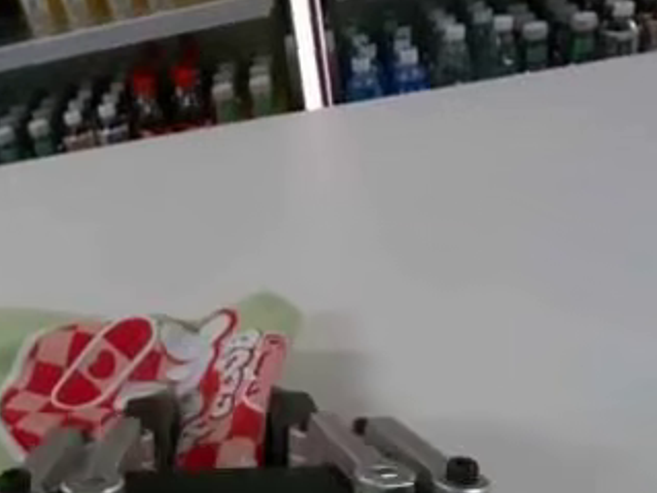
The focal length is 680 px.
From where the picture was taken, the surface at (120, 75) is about 55.6 inches away.
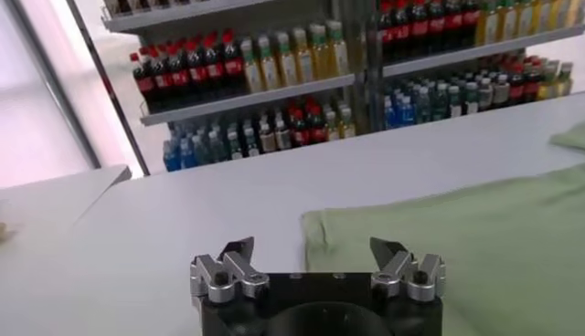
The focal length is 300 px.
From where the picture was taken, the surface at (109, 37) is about 58.9 inches away.
